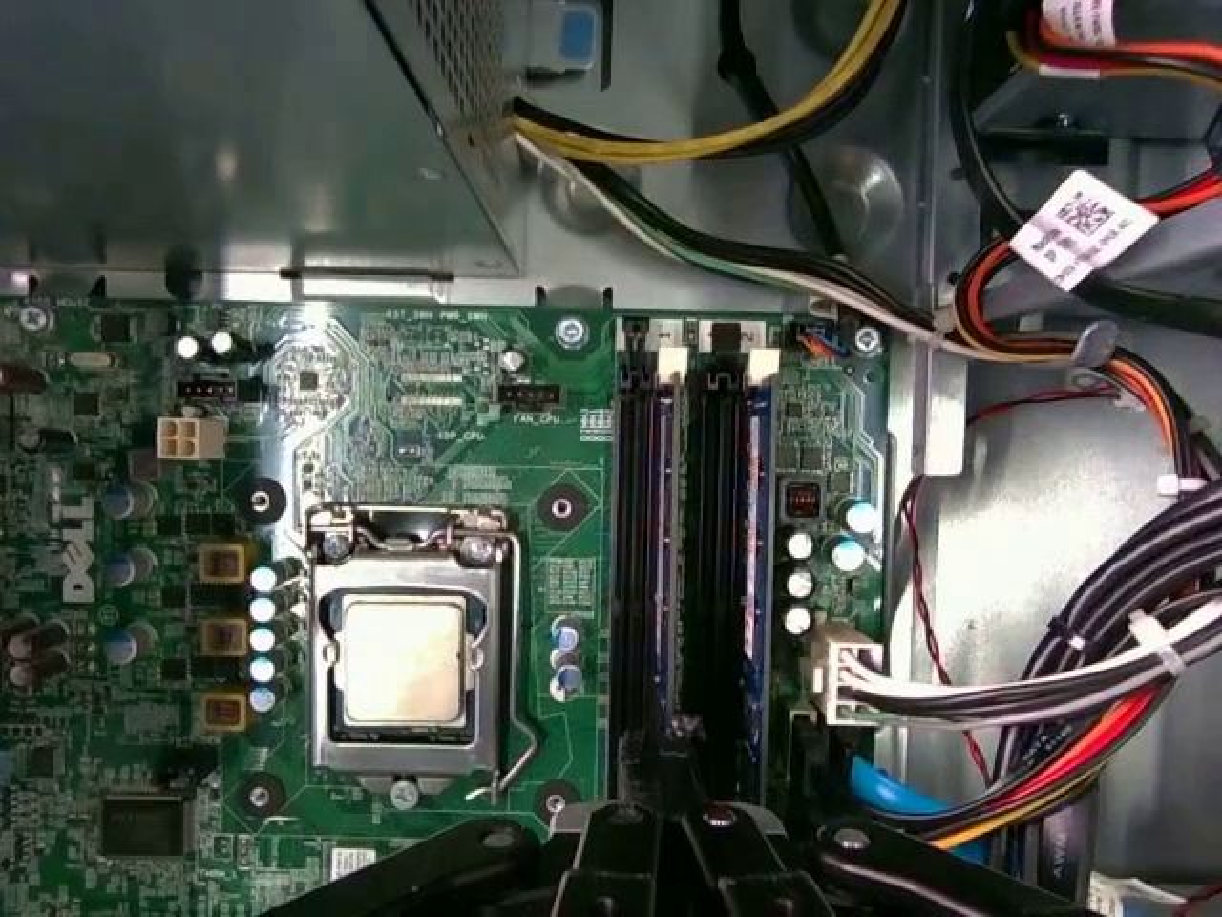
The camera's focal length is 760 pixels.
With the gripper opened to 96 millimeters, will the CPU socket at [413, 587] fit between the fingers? yes
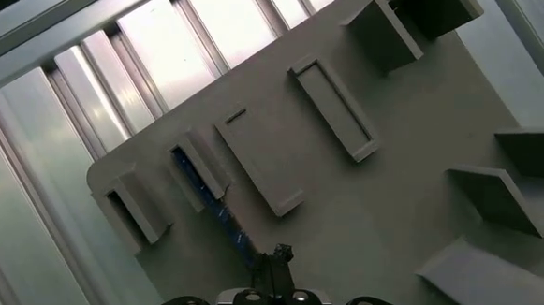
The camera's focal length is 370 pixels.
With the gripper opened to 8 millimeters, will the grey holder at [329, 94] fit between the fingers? no
